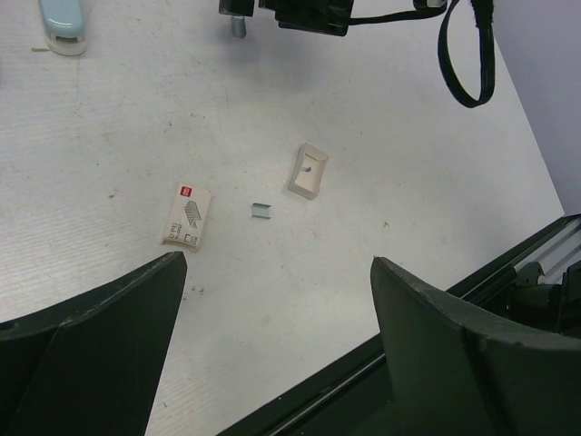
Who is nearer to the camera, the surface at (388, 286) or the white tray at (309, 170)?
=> The surface at (388, 286).
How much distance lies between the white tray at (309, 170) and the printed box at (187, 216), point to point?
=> Roughly 0.146 m.
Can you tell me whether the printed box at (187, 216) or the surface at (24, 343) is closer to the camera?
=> The surface at (24, 343).
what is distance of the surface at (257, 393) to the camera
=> Roughly 0.314 m.
